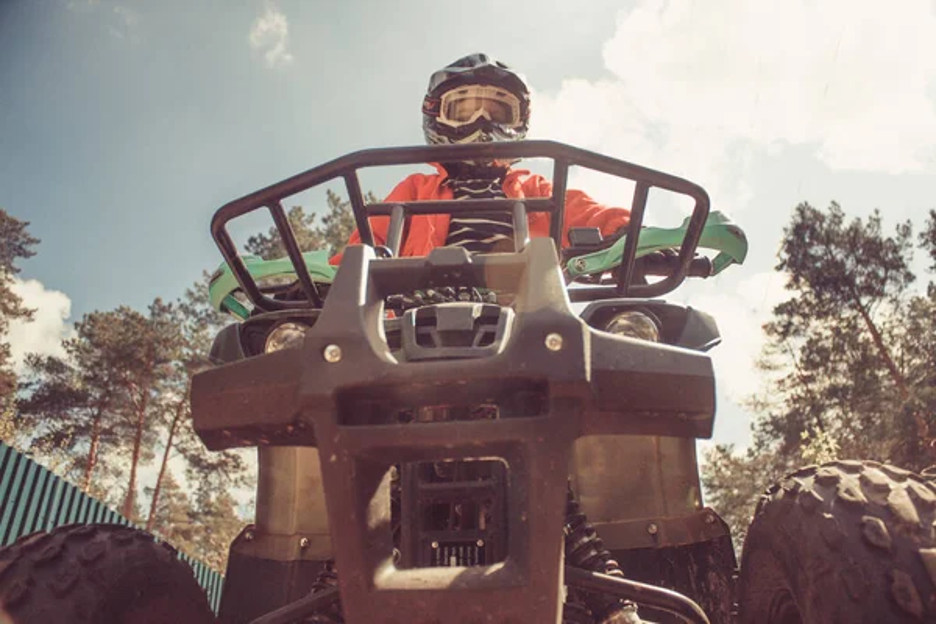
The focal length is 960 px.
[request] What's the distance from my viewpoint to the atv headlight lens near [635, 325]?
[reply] 4.9 feet
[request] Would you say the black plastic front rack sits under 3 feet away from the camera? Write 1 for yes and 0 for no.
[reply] 0
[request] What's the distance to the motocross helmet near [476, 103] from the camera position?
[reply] 7.9 feet
